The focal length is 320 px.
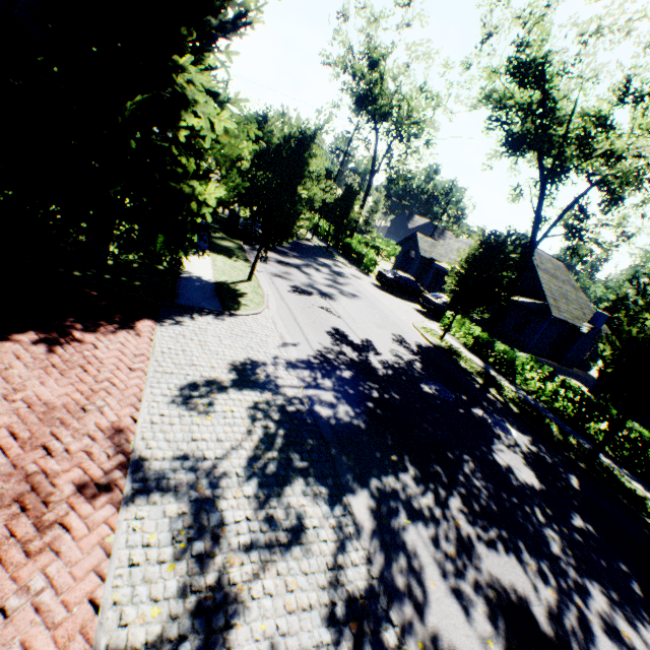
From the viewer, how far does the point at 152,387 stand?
19.3 ft

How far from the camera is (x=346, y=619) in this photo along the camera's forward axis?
148 inches

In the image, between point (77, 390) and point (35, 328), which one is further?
point (35, 328)

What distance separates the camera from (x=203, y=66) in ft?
25.2

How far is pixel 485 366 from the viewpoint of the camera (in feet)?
54.7

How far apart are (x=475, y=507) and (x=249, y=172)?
483 inches

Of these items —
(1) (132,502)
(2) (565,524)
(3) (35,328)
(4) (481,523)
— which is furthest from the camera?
(2) (565,524)

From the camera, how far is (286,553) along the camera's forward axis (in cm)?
414

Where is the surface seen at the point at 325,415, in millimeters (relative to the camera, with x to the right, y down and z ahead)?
(11, 2022, 7230)

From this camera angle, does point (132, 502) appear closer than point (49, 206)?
Yes

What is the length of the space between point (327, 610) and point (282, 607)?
0.55m

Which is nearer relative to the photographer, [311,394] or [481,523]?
[481,523]

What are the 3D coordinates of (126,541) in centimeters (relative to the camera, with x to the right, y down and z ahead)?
(-221, 241, 361)

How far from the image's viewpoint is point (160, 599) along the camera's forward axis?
10.7ft

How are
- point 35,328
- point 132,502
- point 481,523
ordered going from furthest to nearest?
point 481,523
point 35,328
point 132,502

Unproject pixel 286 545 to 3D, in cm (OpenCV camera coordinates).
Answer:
(-49, 287, 422)

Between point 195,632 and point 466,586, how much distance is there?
385cm

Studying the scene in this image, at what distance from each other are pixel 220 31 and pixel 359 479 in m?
10.5

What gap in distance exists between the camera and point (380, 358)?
11.9 metres

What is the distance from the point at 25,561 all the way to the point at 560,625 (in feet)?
22.9

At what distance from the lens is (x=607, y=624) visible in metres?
5.25

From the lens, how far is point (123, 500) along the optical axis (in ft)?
13.0

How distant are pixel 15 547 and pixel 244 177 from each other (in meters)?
10.9
